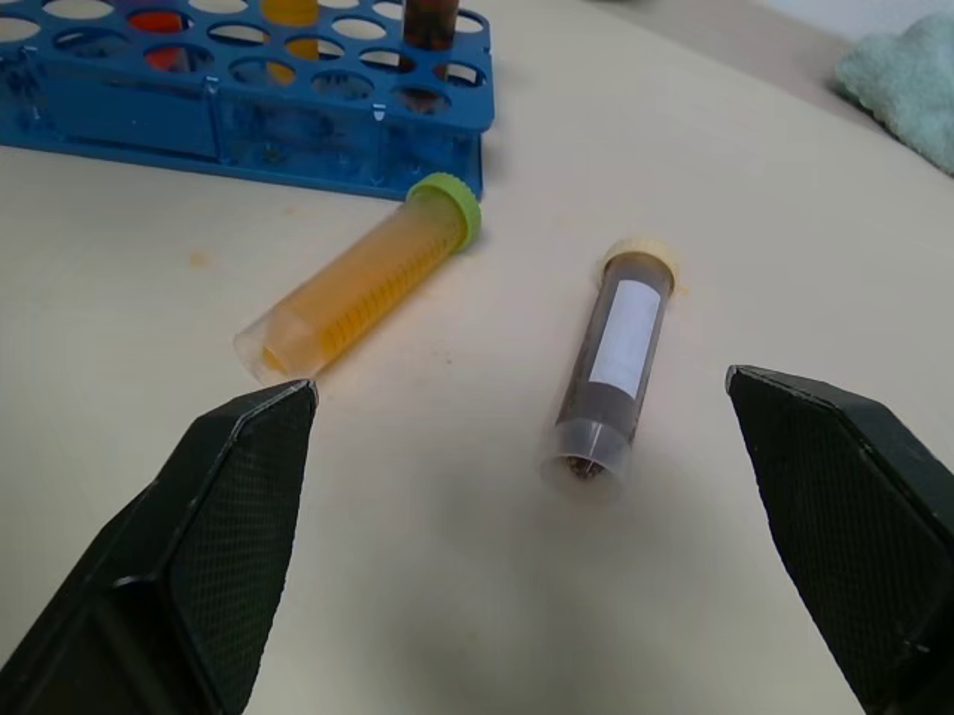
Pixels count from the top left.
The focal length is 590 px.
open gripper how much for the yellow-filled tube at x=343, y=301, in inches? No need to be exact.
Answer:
1 inch wide.
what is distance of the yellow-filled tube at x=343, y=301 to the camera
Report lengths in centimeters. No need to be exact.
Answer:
Depth: 21 centimeters.
